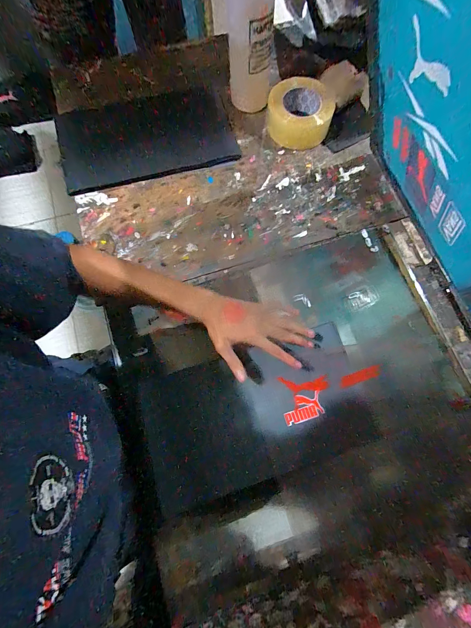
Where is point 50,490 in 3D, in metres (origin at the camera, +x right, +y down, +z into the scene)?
(-0.158, 0.152, 0.237)

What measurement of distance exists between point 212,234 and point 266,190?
148mm

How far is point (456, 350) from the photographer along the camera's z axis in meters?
0.47

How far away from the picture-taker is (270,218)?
54.8 centimetres

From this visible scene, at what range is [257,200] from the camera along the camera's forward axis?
22.07 inches

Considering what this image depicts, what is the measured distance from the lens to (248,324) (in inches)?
16.92

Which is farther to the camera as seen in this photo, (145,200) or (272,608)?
(145,200)

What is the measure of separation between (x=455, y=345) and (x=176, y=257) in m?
0.54

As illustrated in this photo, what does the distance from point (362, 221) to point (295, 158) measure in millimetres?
200

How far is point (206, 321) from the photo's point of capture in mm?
436

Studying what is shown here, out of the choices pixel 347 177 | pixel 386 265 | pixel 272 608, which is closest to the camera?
pixel 272 608

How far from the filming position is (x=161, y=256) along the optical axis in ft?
1.74

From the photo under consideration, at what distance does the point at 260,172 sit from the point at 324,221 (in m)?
0.17

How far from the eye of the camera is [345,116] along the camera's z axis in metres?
0.60

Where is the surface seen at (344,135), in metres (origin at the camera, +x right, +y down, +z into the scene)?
(0.237, -0.386, 0.596)

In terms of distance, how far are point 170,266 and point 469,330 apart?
55.8 cm

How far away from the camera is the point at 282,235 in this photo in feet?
1.76

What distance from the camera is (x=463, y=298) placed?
1.513 ft

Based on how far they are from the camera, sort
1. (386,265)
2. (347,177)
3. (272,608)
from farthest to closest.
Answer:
(347,177)
(386,265)
(272,608)

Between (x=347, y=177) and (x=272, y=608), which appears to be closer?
(x=272, y=608)

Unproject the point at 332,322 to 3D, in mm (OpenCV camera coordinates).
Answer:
(177, 16, 484)

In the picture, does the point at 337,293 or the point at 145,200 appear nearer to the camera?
the point at 337,293

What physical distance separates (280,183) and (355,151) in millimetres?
183
